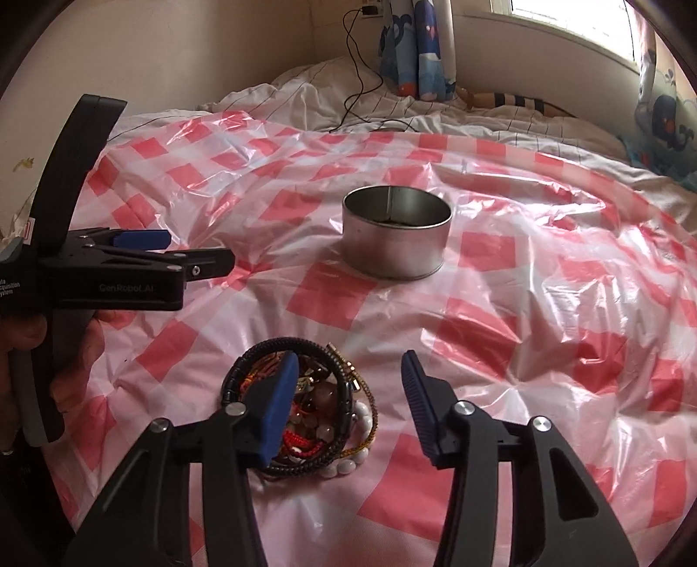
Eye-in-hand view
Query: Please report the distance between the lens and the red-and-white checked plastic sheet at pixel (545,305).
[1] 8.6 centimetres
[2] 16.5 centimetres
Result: 2
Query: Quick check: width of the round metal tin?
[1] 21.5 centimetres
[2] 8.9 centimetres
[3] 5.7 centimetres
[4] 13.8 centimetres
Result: 2
